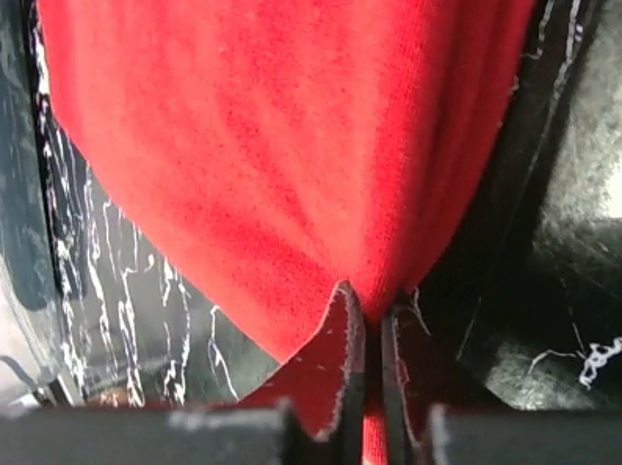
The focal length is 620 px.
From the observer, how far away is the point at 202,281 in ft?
0.73

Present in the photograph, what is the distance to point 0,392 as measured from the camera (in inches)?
23.00

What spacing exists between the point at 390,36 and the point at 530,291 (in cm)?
5.8

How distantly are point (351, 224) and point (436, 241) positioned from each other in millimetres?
19

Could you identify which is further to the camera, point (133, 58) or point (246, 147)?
point (133, 58)

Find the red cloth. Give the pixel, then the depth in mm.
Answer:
[267,69], 160 mm

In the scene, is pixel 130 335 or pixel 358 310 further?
pixel 130 335

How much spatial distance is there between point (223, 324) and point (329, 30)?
15.4 centimetres

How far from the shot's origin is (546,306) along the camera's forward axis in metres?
0.12

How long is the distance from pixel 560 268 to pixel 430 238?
0.03 meters

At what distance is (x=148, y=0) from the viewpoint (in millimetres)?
212

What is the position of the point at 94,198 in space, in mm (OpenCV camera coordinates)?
(-125, -20, 374)

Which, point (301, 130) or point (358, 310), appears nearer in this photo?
point (358, 310)

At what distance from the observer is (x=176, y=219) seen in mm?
226

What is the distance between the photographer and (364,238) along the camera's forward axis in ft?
0.42

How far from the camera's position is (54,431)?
0.118 ft

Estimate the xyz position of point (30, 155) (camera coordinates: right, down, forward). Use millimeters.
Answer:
(-198, -55, 458)

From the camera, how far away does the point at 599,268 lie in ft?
0.35
